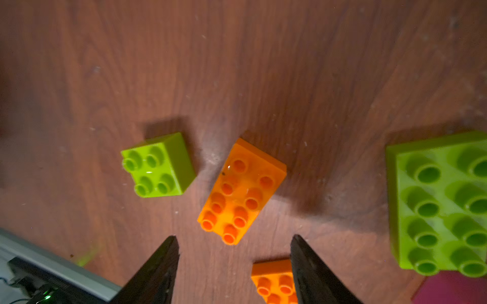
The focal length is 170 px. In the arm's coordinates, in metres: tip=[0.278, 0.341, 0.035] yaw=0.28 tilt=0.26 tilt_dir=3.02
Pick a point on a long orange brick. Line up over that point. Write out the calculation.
Long orange brick: at (243, 192)
Spot straight below the gripper: (241, 231)
Error right in the picture ≈ 0.001 m
Error up in the picture ≈ 0.024 m
Picture right, in the arm's axes = (cos(yaw), sin(yaw)) = (cos(0.28), sin(0.28)) = (0.961, 0.276)
Picture up, in the arm's axes = (-sin(yaw), cos(yaw)) = (-0.276, 0.961)
Move = error right * picture right + error up * picture up = 0.001 * (0.961, 0.276) + 0.024 * (-0.276, 0.961) = (-0.006, 0.023) m
New position = tip + move = (0.278, 0.341) + (-0.006, 0.023) = (0.272, 0.364) m
Length of the move = sqrt((-0.006)^2 + 0.023^2) = 0.024 m
Lined up to begin with (within 0.02 m)? 0.024 >= 0.02, so no
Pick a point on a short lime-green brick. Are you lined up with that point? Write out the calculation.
Short lime-green brick: at (158, 165)
Spot straight below the gripper: (241, 231)
Error right in the picture ≈ -0.046 m
Error up in the picture ≈ 0.039 m
Picture right, in the arm's axes = (cos(yaw), sin(yaw)) = (cos(0.28), sin(0.28)) = (0.961, 0.276)
Picture up, in the arm's axes = (-sin(yaw), cos(yaw)) = (-0.276, 0.961)
Move = error right * picture right + error up * picture up = -0.046 * (0.961, 0.276) + 0.039 * (-0.276, 0.961) = (-0.055, 0.025) m
New position = tip + move = (0.278, 0.341) + (-0.055, 0.025) = (0.223, 0.366) m
Length of the move = sqrt((-0.055)^2 + 0.025^2) = 0.060 m
Lined up (within 0.02 m)? 0.060 >= 0.02, so no
